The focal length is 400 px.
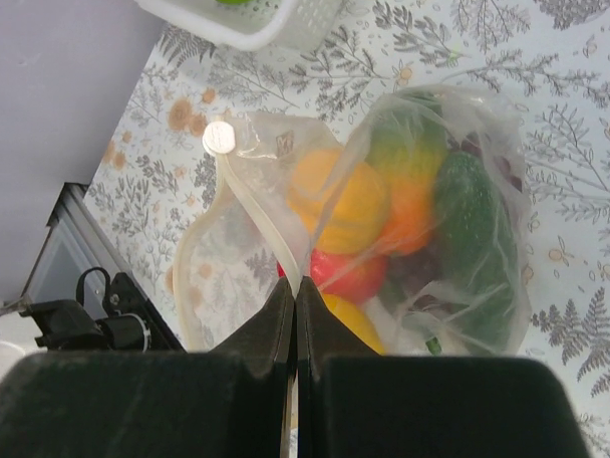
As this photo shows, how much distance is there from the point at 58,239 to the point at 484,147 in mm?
689

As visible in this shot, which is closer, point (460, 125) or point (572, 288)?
point (572, 288)

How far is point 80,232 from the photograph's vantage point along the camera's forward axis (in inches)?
25.37

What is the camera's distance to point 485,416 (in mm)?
31

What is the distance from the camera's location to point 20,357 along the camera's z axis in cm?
37.9

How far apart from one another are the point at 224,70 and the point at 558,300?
0.43 meters

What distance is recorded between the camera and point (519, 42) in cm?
31.8

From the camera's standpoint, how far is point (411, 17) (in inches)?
14.46

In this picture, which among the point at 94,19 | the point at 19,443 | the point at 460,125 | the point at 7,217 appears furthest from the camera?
the point at 7,217

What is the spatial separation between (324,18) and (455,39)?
12.7 centimetres

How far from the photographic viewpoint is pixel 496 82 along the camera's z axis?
32.5cm

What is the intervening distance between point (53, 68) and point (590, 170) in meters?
0.64

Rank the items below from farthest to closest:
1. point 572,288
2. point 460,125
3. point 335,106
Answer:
point 335,106
point 460,125
point 572,288

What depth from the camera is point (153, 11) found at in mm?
405

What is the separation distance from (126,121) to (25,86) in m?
0.13

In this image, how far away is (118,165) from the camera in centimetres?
59.7

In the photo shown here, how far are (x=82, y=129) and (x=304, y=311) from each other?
2.131 ft

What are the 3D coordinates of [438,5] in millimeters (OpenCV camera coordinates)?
(120, -200, 354)

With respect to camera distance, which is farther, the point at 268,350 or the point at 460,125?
the point at 460,125

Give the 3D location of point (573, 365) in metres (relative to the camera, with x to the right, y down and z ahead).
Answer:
(0.196, 0.099, 0.286)

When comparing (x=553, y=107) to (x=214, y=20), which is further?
(x=214, y=20)

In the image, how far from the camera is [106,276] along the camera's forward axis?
0.59 metres

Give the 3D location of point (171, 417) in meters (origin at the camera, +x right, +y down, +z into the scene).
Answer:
(-0.011, 0.015, 0.031)
